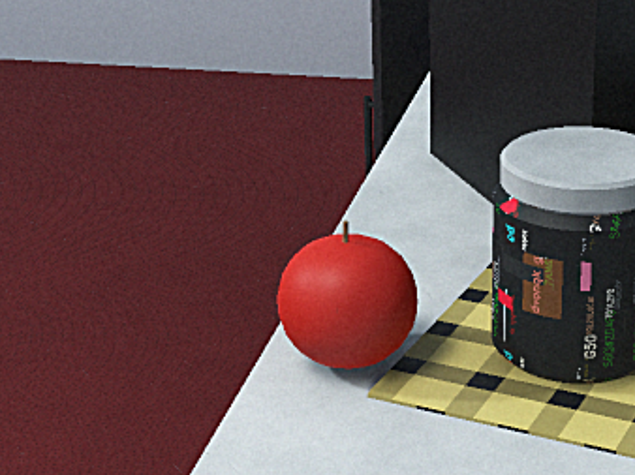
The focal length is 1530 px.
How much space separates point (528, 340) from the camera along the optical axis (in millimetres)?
690

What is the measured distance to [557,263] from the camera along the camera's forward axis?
66.7 centimetres

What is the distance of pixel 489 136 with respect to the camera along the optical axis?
874 mm

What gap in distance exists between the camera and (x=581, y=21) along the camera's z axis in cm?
74.7

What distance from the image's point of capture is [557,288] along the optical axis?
672 mm

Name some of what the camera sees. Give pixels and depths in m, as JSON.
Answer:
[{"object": "jar", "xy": [579, 254], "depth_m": 0.662}]
